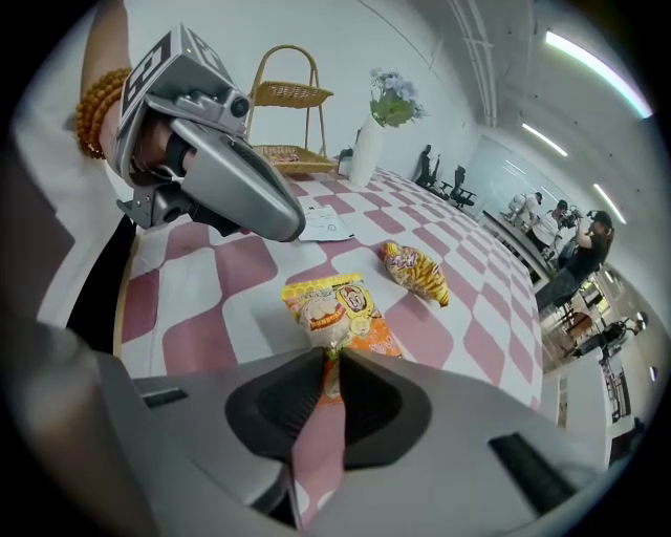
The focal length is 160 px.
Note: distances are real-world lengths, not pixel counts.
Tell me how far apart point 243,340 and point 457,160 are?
5.05 metres

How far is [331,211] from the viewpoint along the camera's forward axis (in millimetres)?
260

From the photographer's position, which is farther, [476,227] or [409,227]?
[476,227]

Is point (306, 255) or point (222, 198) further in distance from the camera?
point (306, 255)

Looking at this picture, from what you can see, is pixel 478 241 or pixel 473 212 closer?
pixel 478 241

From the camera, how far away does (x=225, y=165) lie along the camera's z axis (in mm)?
61

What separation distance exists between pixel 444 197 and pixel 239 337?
2.94m

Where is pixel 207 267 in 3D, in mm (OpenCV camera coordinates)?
(-145, 0, 152)

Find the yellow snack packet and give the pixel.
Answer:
[333,306]

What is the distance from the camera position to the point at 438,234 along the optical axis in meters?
0.32

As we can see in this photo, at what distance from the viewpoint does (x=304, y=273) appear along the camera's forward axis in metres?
0.18

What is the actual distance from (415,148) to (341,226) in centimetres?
262.4

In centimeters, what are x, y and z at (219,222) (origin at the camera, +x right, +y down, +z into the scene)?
(-10.2, -4.0, 12.0)

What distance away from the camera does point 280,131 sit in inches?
34.34

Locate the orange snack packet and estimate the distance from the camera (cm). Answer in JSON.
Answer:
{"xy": [416, 270], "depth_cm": 16.9}

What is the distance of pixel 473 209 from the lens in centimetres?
329.8

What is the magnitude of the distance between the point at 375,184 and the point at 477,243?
1.223 ft

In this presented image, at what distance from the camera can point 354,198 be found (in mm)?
356

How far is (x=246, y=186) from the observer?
6.9 centimetres
